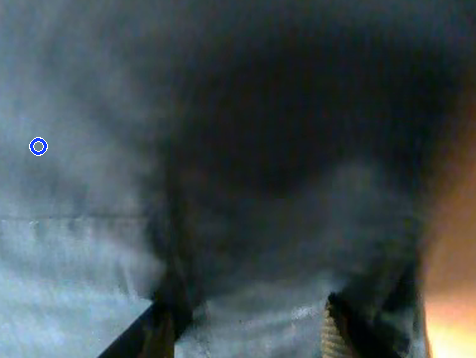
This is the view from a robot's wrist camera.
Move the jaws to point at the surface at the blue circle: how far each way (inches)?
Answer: 2.0 left, 1.5 up
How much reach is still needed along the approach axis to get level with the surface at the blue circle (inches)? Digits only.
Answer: 0.9
